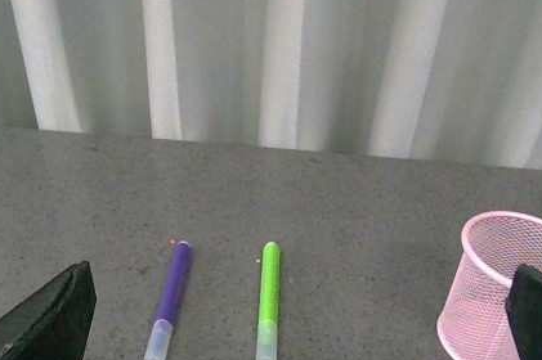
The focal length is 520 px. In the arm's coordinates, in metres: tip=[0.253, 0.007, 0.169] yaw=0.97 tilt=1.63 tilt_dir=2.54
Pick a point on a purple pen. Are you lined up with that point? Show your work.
Purple pen: pixel (170, 298)
Spot straight below the gripper: below the image
Offset right in the image ≈ -0.069 m
Offset up in the image ≈ 0.257 m
Image right, in the arm's axes = (cos(yaw), sin(yaw)) = (cos(0.97), sin(0.97)) = (0.565, 0.825)
Image up, in the arm's axes = (-sin(yaw), cos(yaw)) = (-0.825, 0.565)
Move = offset right × image right + offset up × image up = -0.069 × (0.565, 0.825) + 0.257 × (-0.825, 0.565) = (-0.251, 0.088) m
Target = tip + move = (0.253, 0.007) + (-0.251, 0.088) = (0.002, 0.095) m
Length of the move = √((-0.251)² + 0.088²) = 0.266 m
Lined up (within 0.02 m)? 0.266 ≥ 0.02, so no
